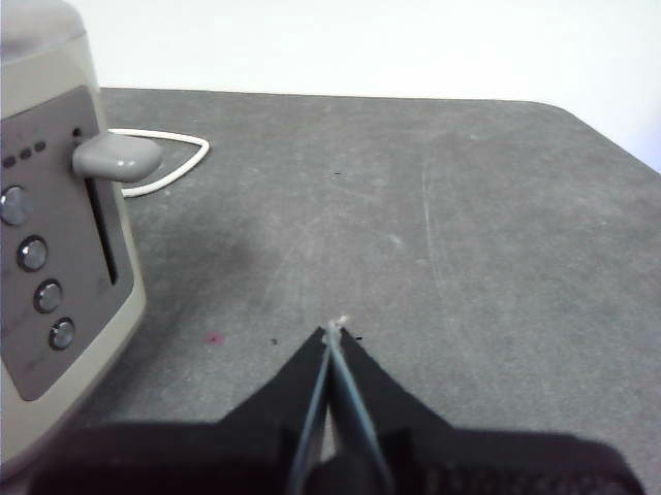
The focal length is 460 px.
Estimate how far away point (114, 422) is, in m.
0.24
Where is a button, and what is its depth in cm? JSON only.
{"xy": [33, 254], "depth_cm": 17.8}
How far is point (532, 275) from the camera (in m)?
0.36
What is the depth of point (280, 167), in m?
0.51
